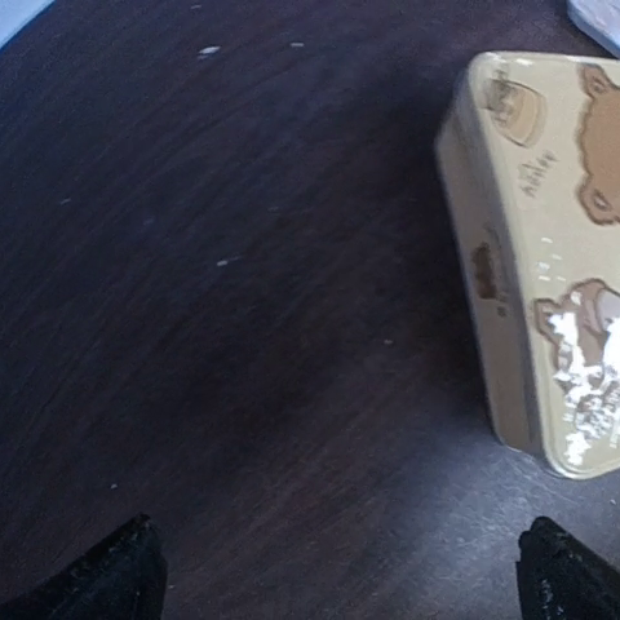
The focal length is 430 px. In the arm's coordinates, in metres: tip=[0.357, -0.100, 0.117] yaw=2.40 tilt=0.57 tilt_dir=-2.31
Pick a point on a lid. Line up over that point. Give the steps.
Lid: pixel (611, 155)
Where the gripper would land: (341, 467)
Offset right in the image ≈ 0.116 m
Offset up in the image ≈ 0.132 m
Image right, in the arm's axes = (cos(yaw), sin(yaw)) = (cos(2.40), sin(2.40)) = (-0.737, 0.675)
Image up, in the arm's axes = (-sin(yaw), cos(yaw)) = (-0.675, -0.737)
Move = offset right × image right + offset up × image up = 0.116 × (-0.737, 0.675) + 0.132 × (-0.675, -0.737) = (-0.175, -0.019) m
Target = tip + move = (0.357, -0.100) + (-0.175, -0.019) = (0.182, -0.119) m
Length of the move = √((-0.175)² + (-0.019)²) = 0.176 m
Lined up before the move (within 0.02 m)? 0.176 ≥ 0.02, so no
